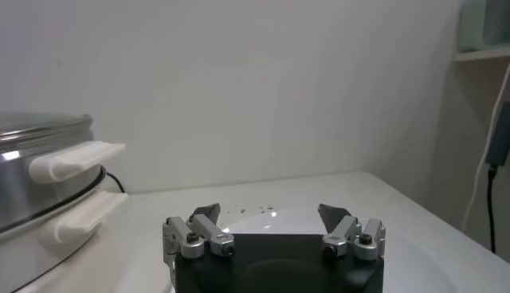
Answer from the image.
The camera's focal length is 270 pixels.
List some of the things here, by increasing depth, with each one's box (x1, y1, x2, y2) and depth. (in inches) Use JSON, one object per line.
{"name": "white plate", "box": [224, 205, 461, 293], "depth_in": 13.1}
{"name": "pale green box", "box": [459, 0, 510, 52], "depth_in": 24.3}

